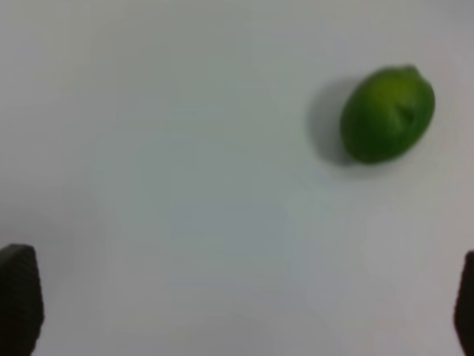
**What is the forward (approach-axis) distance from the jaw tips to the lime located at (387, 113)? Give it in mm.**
265

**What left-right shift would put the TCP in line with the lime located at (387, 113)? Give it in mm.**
right 117

